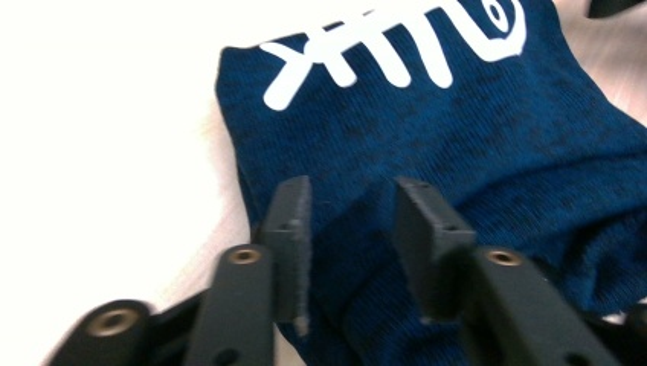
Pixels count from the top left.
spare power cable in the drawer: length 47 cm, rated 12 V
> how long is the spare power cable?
The spare power cable is 47 cm long.
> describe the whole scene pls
A navy blue fabric item with a white fishbone-like graphic along its upper part lies on a pale surface, bunched up on the right. Two black gripper fingers reach in from the bottom of the frame. The left side is very bright and washed out, and a bit of something dark shows at the top right corner.
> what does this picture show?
A black two-fingered gripper over a piece of navy blue fabric with a white fishbone-like design, lying on a pale surface.
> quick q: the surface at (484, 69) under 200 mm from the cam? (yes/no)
Yes
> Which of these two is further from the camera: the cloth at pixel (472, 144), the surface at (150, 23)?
The surface at (150, 23)
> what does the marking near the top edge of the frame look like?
It looks like a white fish skeleton, partly cut off by the frame.
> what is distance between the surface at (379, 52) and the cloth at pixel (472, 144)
57 mm
